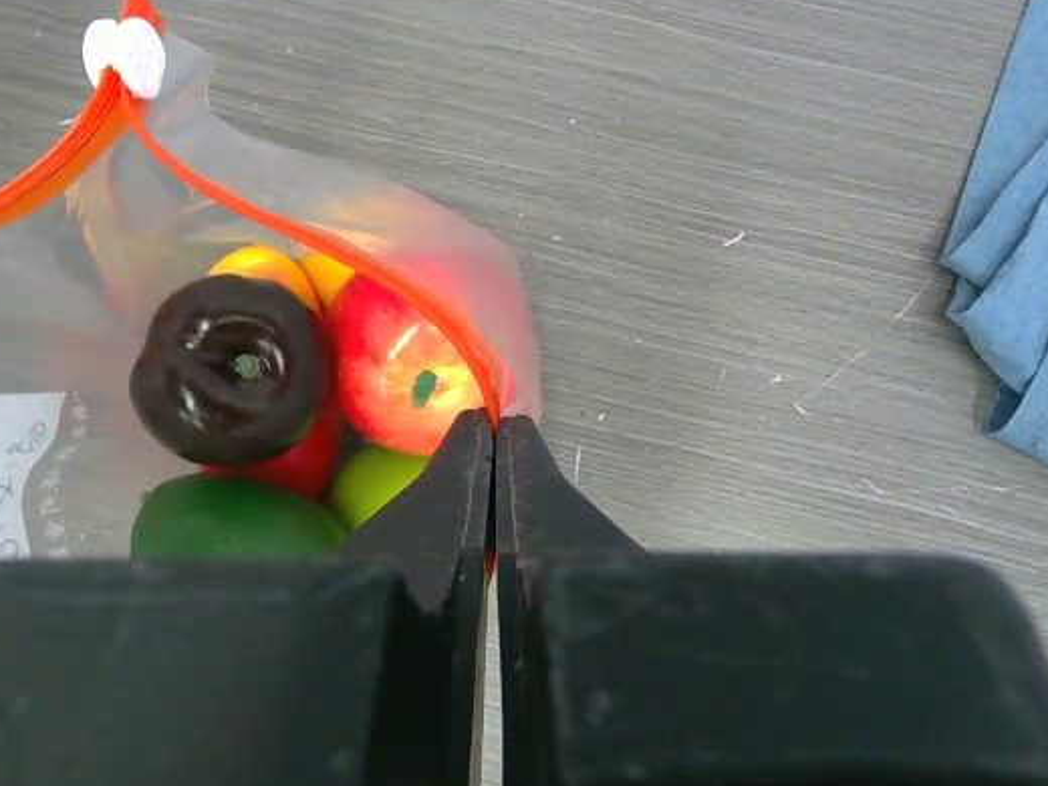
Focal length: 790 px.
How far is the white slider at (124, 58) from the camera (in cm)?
15.2
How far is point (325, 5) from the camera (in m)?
0.42
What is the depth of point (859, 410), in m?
0.38
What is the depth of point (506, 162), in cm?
40.4
